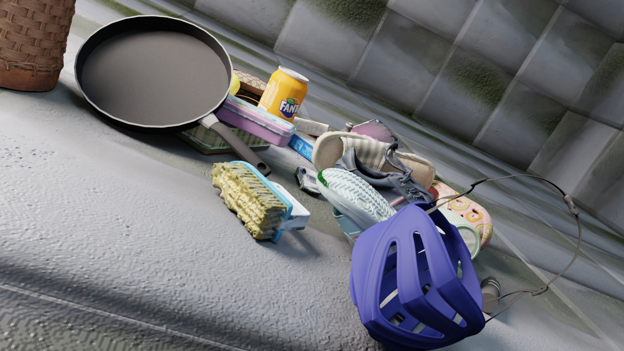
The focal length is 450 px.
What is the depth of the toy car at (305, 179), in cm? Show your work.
Opposite edges: (296, 167), (320, 194)
Physical size across the view ≈ 6.1 cm
Apparent size = √((320 - 296)² + (194 - 167)²) = 36 px
Depth = focal length · physical size / apparent size = 450 · 6.1 / 36 = 76.2 cm
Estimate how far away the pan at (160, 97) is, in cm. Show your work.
Opposite edges: (85, 100), (265, 162)
Physical size across the view ≈ 28.4 cm
Apparent size = √((265 - 85)² + (162 - 100)²) = 190 px
Depth = focal length · physical size / apparent size = 450 · 28.4 / 190 = 67.3 cm
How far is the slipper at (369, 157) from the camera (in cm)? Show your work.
Opposite edges: (313, 148), (435, 169)
Physical size across the view ≈ 24.4 cm
Apparent size = √((435 - 313)² + (169 - 148)²) = 124 px
Depth = focal length · physical size / apparent size = 450 · 24.4 / 124 = 88.5 cm
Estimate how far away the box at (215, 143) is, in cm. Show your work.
Opposite edges: (177, 134), (270, 144)
Physical size across the view ≈ 16.5 cm
Apparent size = √((270 - 177)² + (144 - 134)²) = 94 px
Depth = focal length · physical size / apparent size = 450 · 16.5 / 94 = 79.0 cm
